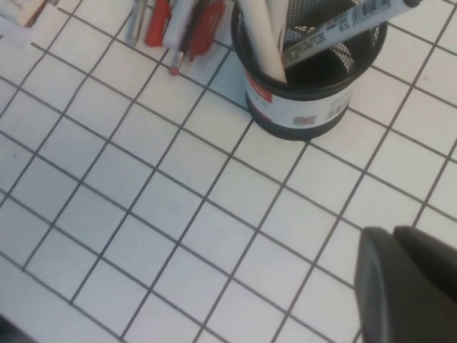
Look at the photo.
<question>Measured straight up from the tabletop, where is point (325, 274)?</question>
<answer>Approximately 0.0 centimeters</answer>
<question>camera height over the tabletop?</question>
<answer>Approximately 33.1 centimeters</answer>
